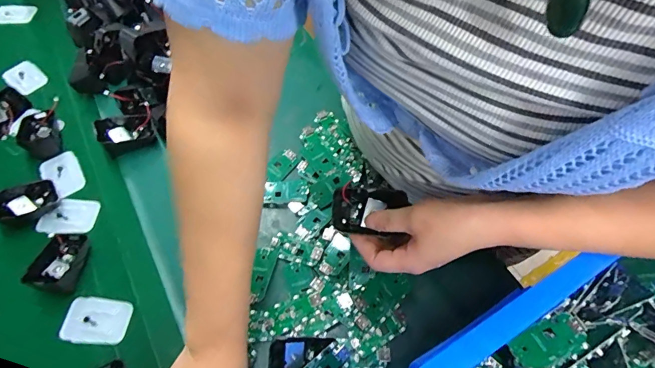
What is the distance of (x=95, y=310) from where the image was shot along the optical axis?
42.5cm

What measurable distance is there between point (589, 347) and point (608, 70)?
11.07 inches

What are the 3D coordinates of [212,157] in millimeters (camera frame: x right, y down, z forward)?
(-78, -18, 262)

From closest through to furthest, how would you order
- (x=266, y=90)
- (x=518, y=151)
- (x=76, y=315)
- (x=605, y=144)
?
(x=605, y=144)
(x=518, y=151)
(x=266, y=90)
(x=76, y=315)

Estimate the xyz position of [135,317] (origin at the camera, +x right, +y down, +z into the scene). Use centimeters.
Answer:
(-21.0, 14.6, 42.3)

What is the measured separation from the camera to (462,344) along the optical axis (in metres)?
0.268

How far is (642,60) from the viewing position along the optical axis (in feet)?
0.514

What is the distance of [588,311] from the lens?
1.129 ft

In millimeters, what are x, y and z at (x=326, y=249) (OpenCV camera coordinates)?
(-1, 76, 443)

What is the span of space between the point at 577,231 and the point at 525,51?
0.161 metres

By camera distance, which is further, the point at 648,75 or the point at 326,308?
the point at 326,308

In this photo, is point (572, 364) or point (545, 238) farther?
point (572, 364)

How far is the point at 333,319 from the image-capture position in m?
0.409

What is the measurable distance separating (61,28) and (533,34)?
0.920 metres

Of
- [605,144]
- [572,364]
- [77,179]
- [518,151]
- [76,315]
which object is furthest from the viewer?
[77,179]

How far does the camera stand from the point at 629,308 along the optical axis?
330 millimetres

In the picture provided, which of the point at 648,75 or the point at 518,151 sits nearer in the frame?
the point at 648,75

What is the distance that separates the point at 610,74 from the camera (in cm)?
16.5

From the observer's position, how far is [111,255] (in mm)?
459

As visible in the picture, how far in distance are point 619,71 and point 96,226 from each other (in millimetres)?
526

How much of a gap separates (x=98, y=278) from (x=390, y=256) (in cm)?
33.8

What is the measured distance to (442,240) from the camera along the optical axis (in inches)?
11.87
